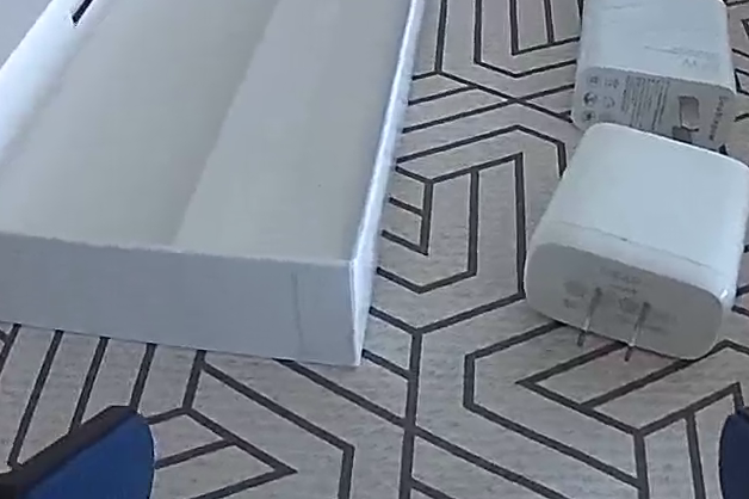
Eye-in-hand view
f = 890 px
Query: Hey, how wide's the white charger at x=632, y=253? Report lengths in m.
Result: Something like 0.050 metres.
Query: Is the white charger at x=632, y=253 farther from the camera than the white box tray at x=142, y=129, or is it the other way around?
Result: It's the white box tray.
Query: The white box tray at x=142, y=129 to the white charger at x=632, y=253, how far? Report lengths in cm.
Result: Best guess: 15.9 centimetres.
